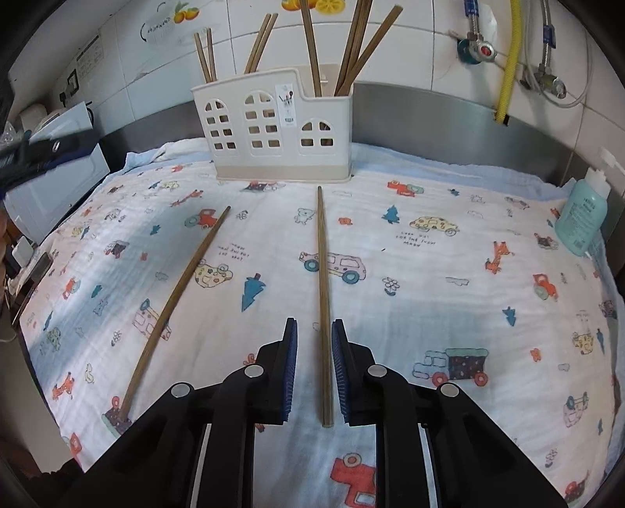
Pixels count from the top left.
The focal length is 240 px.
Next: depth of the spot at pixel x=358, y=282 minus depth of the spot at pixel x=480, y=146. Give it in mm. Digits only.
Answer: -102
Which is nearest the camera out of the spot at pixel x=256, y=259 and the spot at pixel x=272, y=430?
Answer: spot at pixel x=272, y=430
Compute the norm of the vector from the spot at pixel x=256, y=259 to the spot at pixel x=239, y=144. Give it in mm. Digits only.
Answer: 163
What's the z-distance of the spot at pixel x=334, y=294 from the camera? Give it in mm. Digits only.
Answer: 174
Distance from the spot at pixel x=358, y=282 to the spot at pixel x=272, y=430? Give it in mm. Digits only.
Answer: 120
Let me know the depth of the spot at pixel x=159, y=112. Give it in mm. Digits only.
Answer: 367
